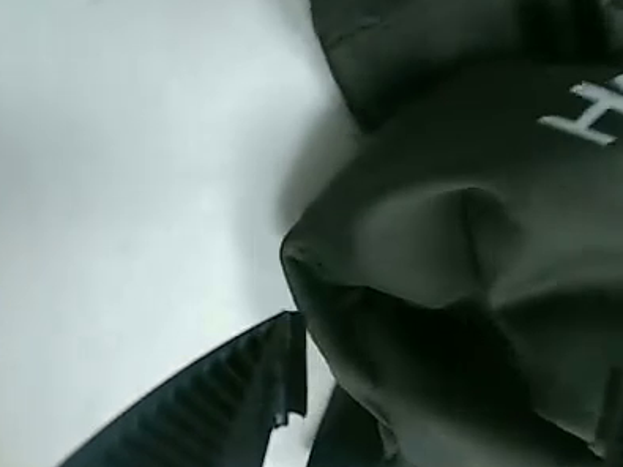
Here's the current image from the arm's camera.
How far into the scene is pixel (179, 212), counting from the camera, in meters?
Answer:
roughly 0.213 m
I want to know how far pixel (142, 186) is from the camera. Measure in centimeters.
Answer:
roughly 21.1 cm
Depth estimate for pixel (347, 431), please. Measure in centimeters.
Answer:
roughly 22.1 cm
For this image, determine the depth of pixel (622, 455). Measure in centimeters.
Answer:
roughly 9.2 cm
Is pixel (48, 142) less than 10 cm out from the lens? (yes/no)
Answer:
no
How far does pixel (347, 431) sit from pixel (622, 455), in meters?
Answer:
roughly 0.136 m
